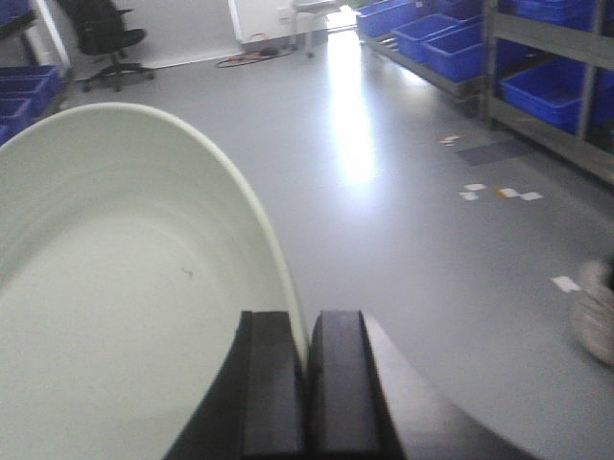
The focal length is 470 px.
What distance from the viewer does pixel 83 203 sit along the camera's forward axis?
22.4 centimetres

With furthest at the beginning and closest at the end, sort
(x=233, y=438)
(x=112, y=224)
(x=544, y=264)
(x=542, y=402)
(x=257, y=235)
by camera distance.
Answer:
(x=544, y=264) → (x=542, y=402) → (x=112, y=224) → (x=257, y=235) → (x=233, y=438)

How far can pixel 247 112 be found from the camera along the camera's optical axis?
331.3cm

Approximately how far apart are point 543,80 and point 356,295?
57.63 inches

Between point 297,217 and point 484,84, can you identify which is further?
point 484,84

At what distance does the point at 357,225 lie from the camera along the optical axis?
1.90 meters

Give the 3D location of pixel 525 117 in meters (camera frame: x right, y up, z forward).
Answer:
(1.008, 0.447, 2.213)

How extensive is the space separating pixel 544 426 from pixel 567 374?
17.3 centimetres

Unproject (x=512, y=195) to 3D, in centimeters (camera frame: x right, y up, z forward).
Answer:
(82.5, 7.6, 191.6)

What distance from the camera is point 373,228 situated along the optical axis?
1.87 meters

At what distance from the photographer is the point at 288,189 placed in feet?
7.37

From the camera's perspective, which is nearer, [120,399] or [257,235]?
[257,235]

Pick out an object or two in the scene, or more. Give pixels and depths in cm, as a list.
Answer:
- green plate (105, 278): 21.7 cm

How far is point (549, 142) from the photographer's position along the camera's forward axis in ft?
6.88

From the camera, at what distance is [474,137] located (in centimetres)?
240.9

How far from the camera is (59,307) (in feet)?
0.71

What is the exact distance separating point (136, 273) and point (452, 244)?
1.61m

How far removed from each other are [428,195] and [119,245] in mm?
1891
